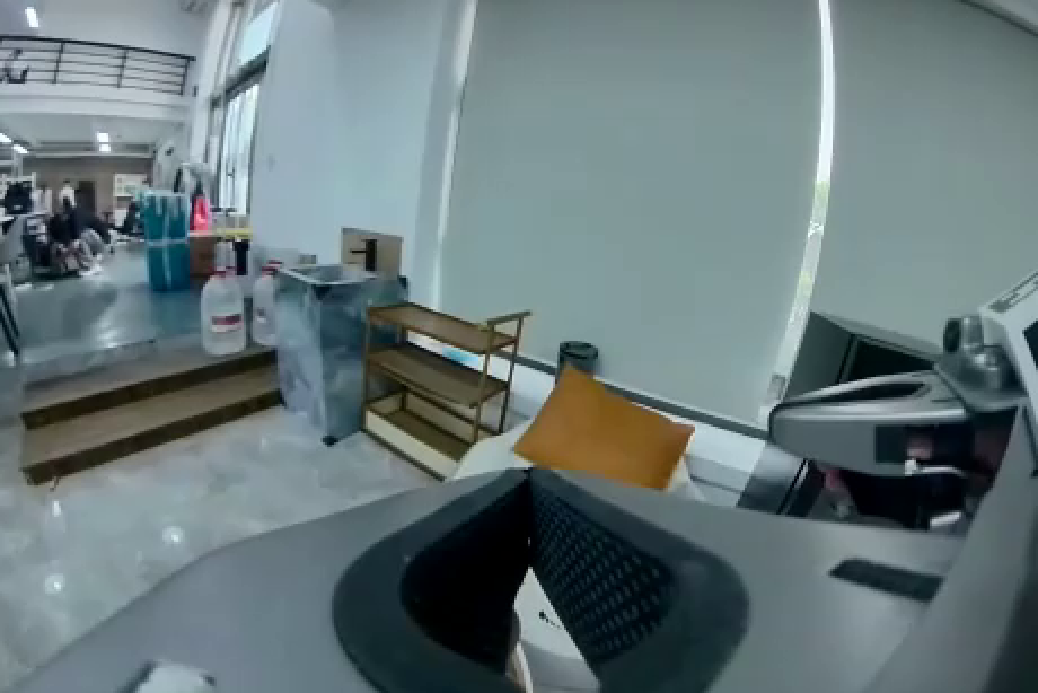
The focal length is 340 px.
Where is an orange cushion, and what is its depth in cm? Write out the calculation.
Location: (587, 430)
Edge pixels: (542, 410), (670, 473)
Span in the image = √((670 - 542)² + (473 - 410)²) = 143 px
Physical span ≈ 49.8 cm
Distance = focal length · physical span / span in the image = 340 · 49.8 / 143 = 118.4 cm
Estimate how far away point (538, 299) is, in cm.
164.3
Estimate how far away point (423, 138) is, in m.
1.575
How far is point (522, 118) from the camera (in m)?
1.536
